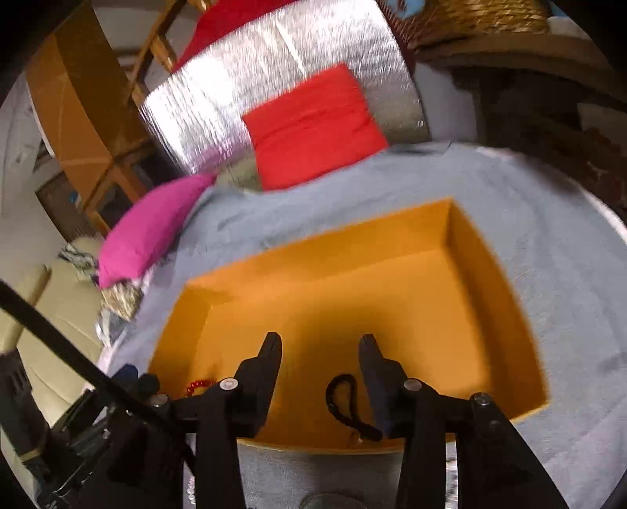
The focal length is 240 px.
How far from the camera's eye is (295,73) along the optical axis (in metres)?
0.596

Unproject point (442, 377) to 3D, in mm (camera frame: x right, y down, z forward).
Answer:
(95, 78, 155)

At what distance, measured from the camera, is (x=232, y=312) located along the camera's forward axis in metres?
0.326

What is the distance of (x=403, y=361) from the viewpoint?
180 millimetres

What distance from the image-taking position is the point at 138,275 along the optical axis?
1.353 ft

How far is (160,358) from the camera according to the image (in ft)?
0.813

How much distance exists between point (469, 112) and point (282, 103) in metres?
0.693

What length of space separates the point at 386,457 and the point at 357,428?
0.033m

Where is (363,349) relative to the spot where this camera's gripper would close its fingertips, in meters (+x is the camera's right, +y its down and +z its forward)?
(0.020, -0.002, -0.022)

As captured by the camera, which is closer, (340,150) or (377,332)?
(377,332)

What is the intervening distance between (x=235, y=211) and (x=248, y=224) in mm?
86

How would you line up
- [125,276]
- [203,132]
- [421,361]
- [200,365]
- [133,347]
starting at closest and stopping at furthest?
[421,361] → [200,365] → [133,347] → [125,276] → [203,132]

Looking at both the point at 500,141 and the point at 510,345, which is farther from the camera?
the point at 500,141

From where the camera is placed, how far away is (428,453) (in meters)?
0.047

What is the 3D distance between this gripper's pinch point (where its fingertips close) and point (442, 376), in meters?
0.106

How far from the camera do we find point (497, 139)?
1.999ft

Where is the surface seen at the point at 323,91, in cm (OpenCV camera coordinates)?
(1.8, -57.4, 58.8)

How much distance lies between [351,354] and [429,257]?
0.133 m

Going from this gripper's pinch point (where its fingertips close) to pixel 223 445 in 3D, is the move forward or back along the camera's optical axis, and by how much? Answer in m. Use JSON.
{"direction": "back", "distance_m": 0.078}

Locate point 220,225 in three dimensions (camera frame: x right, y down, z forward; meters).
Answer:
(-0.231, -0.119, 0.529)

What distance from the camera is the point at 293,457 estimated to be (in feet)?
0.515

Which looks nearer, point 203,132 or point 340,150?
point 340,150

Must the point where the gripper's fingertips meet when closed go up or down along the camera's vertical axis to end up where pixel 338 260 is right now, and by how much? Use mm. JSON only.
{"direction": "up", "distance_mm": 54}

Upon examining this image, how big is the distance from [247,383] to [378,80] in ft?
2.909

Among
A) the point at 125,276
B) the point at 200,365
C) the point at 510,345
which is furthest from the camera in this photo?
the point at 125,276

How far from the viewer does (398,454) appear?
13.0cm

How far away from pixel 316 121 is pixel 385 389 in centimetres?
73.2
